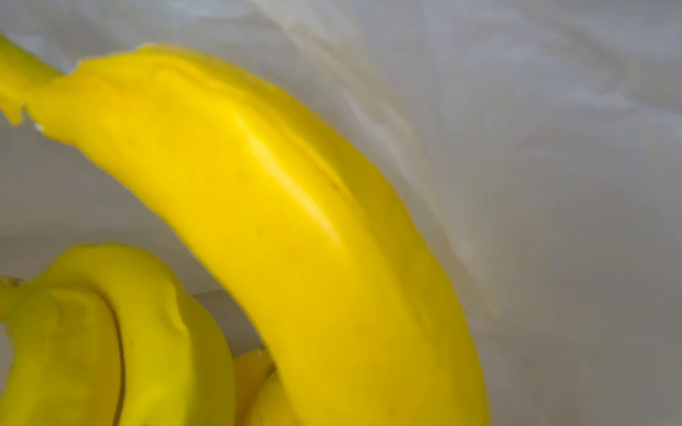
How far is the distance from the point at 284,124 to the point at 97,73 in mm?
28

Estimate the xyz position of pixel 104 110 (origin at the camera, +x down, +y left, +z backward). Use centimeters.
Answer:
(-1.3, 3.2, -6.8)

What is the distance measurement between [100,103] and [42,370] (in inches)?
4.49

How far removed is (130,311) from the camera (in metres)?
0.17

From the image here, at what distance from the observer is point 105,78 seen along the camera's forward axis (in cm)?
6.8

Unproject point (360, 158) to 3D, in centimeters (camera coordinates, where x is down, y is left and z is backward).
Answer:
(-0.8, -0.4, -7.1)

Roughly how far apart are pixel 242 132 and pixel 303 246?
0.62 inches

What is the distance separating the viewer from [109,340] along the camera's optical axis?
0.542 ft

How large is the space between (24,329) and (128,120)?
131 millimetres

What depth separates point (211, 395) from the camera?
16.0 centimetres

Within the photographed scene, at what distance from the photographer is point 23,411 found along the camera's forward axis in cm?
14.3

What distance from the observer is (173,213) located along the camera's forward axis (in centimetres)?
6.7

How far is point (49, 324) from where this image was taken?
163 millimetres

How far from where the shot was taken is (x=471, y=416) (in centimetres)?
6.8

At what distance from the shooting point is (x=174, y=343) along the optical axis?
0.16 metres

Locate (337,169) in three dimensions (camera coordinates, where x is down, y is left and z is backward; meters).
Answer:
(-0.006, 0.000, -0.063)

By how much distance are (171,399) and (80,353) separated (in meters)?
0.03

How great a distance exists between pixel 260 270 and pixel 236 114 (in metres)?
0.02
